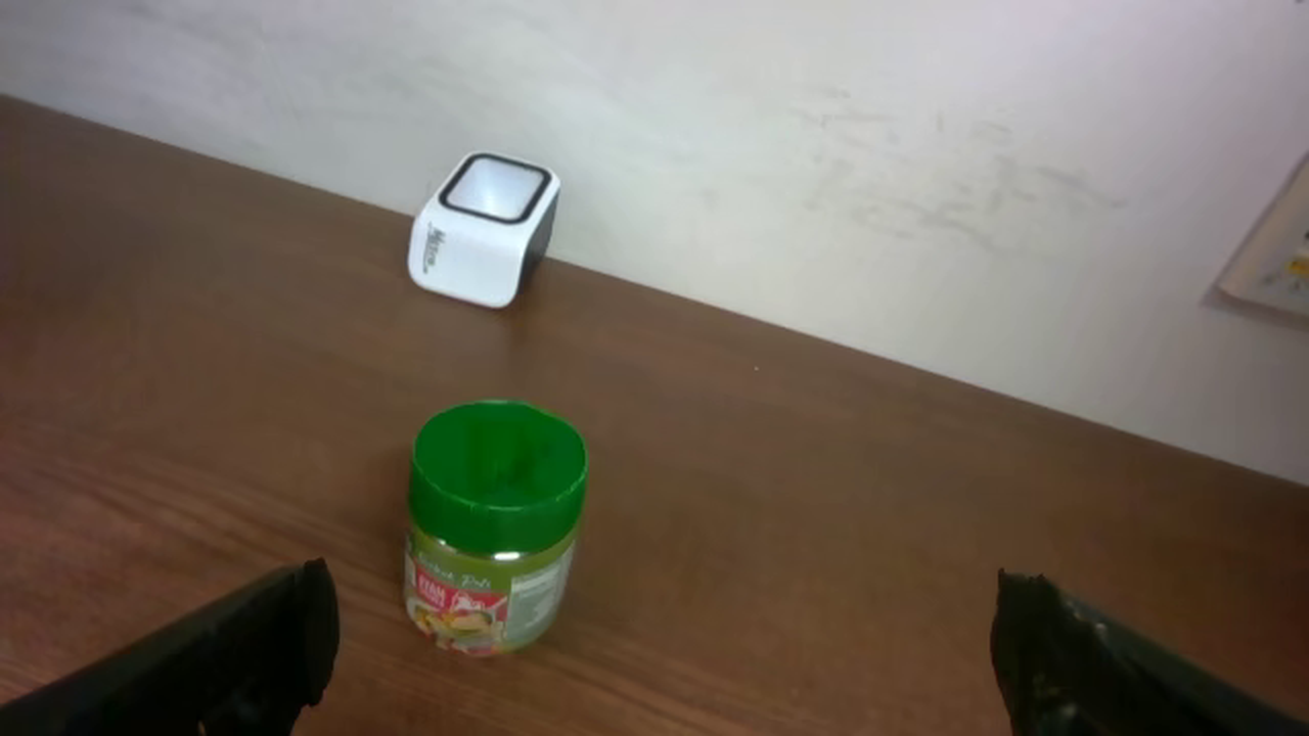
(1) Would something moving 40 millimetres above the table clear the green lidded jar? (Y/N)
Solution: N
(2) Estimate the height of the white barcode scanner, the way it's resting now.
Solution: I'd say 87 millimetres.
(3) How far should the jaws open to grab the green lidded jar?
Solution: Around 59 millimetres across.
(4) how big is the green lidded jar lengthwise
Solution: Maybe 101 millimetres.
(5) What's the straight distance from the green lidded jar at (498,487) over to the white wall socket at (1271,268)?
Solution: 625 millimetres or so.
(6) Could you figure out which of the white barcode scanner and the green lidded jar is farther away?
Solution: The white barcode scanner lies farther out.
